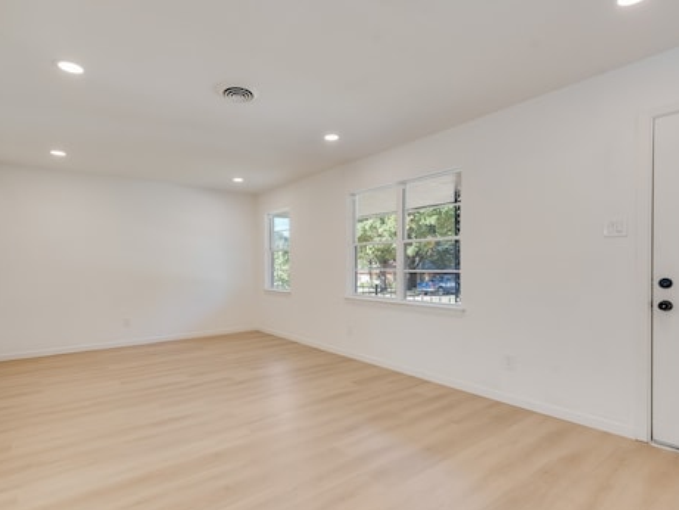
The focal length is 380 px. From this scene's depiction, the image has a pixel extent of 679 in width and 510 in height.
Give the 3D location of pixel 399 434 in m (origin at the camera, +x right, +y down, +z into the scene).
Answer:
(0.41, 1.26, 2.61)

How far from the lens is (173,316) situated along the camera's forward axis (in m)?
5.87

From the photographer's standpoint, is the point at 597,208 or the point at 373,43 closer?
the point at 373,43

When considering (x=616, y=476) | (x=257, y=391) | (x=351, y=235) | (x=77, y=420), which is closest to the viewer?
(x=616, y=476)

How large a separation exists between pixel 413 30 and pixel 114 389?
3851mm

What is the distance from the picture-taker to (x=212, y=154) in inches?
172

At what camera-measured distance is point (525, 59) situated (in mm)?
2531

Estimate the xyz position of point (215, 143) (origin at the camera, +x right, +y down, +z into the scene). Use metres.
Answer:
(-1.34, -1.18, 4.01)

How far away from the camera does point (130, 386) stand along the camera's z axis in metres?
3.56

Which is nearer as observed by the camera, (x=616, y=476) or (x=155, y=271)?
(x=616, y=476)

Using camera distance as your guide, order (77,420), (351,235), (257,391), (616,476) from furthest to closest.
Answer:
(351,235) → (257,391) → (77,420) → (616,476)

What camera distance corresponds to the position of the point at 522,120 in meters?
3.21

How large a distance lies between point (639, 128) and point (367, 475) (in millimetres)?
2809

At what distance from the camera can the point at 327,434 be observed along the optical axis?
8.51 feet

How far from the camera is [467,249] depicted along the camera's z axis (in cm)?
359

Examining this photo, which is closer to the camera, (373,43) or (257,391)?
(373,43)

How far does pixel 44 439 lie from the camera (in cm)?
243

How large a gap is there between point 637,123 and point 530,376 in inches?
77.2

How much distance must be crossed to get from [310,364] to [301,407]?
4.44 ft

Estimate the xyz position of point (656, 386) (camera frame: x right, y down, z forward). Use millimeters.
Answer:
(2046, 862, 2527)

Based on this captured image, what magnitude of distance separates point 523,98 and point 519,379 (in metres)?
2.28

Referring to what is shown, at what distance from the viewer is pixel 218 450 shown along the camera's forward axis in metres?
2.34

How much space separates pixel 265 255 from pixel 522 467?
5230 mm
